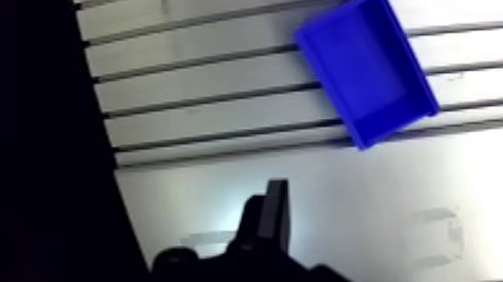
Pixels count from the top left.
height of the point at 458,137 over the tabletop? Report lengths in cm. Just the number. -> 0.0
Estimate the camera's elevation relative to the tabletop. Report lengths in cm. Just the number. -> 56.6
